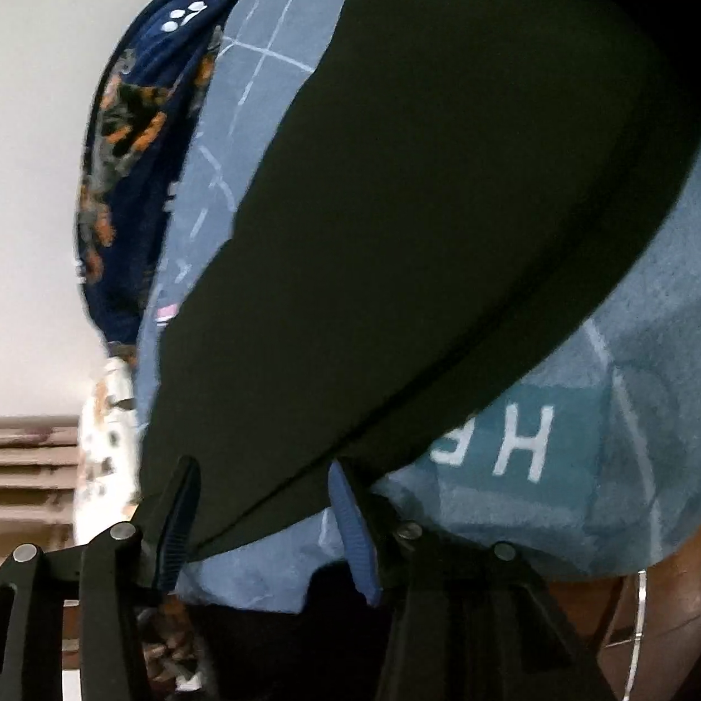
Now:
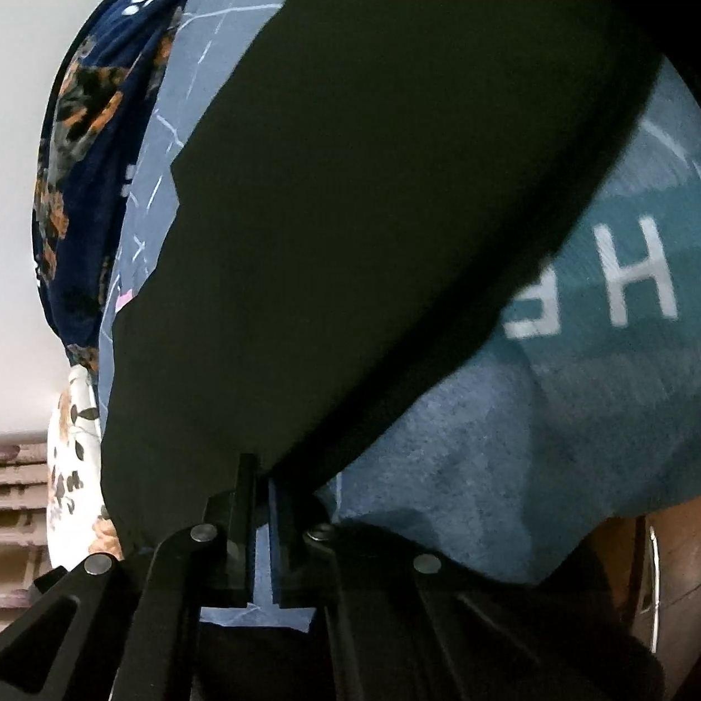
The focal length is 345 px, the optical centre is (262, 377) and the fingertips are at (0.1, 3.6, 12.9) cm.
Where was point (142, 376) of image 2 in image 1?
[181, 380]
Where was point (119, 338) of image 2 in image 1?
[164, 350]
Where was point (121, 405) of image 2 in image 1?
[158, 406]
